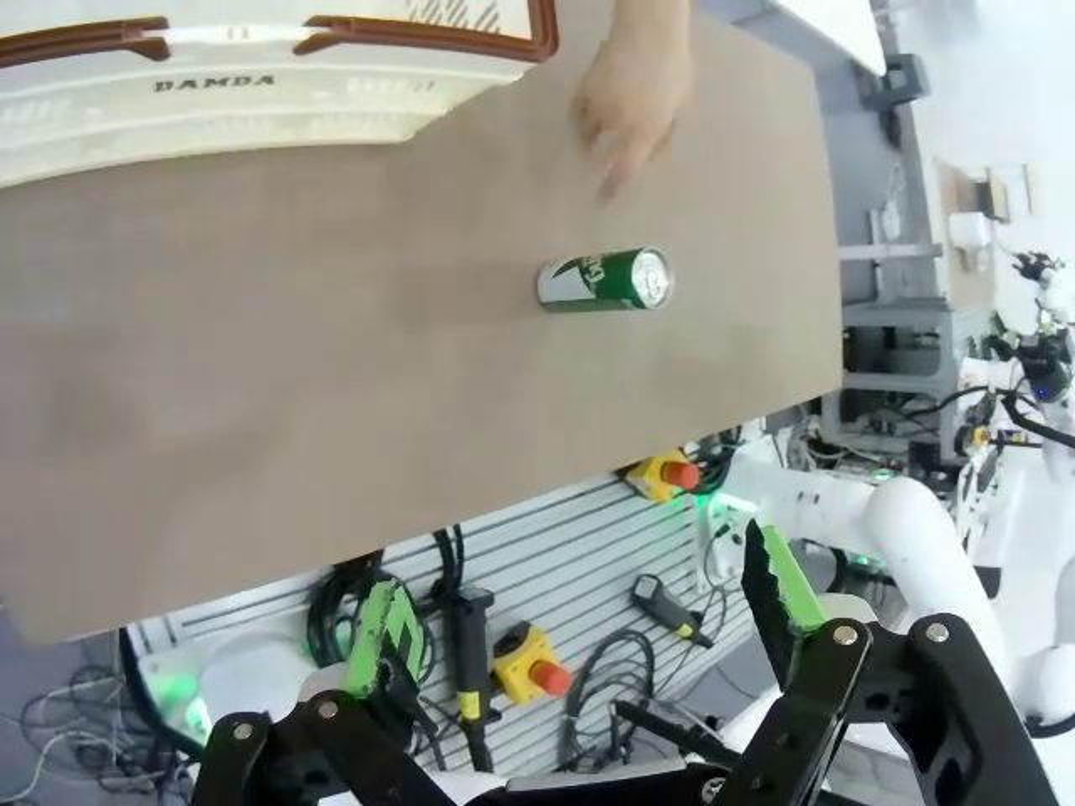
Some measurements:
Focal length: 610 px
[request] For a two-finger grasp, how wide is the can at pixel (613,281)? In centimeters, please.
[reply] Maybe 4.9 cm.
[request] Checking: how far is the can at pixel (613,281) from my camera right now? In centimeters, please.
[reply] That's 49.8 cm.
